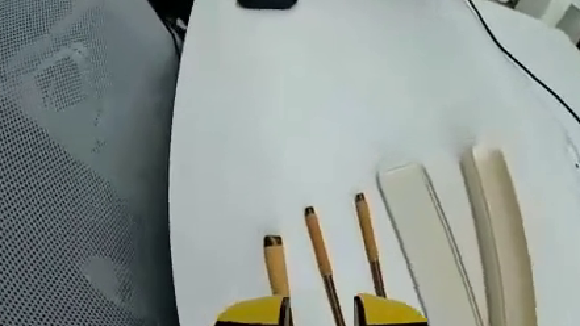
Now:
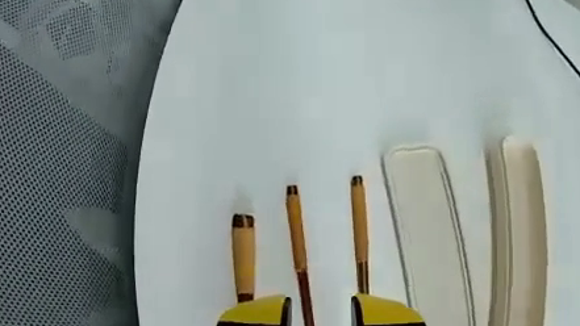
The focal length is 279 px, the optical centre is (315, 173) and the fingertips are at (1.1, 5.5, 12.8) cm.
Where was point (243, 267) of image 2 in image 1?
[277, 279]
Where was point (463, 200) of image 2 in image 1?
[447, 202]
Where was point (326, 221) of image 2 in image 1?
[340, 233]
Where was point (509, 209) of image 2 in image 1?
[486, 203]
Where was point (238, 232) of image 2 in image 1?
[269, 250]
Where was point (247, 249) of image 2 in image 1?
[279, 263]
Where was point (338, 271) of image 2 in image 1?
[356, 273]
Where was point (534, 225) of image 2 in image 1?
[510, 213]
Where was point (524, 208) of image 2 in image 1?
[498, 200]
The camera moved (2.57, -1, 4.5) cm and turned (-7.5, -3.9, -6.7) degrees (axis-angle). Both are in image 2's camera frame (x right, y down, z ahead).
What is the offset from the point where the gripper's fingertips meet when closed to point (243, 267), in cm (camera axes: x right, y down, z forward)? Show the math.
Same point in image 1: (277, 279)
Lens distortion: small
With the camera's turn undone = (277, 279) rotated by (7.5, 3.9, 6.7) degrees = (288, 235)
Parallax in x = 288 - 243 = 45 px
Pixels from centre = 288 - 315 = -27 px
Depth = (focal length * move right - pixels from centre * move ahead) / parallax = (279 * 2.57 - (-27) * 4.5) / 45 = (717.03 - (-121.5)) / 45 = 838.53 / 45 = 18.6 cm
Right of the camera ≈ -5.1 cm
Down from the camera ≈ 6.7 cm
Offset = (right, down, depth) - fingertips = (-5.1, 6.7, 18.6) - (1.1, 5.5, 12.8) = (-6.2, 1.2, 5.8) cm
Is that point where the fingertips would close? no
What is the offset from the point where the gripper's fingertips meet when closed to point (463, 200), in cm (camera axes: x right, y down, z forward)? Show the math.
Same point in image 1: (447, 202)
Lens distortion: too large to triangulate
Depth by eye ≈ 20.9 cm
Right of the camera ≈ 12.4 cm
Down from the camera ≈ 2.3 cm
Offset = (right, down, depth) - fingertips = (12.4, 2.3, 20.9) - (1.1, 5.5, 12.8) = (11.3, -3.2, 8.1) cm
Is that point where the fingertips would close? no
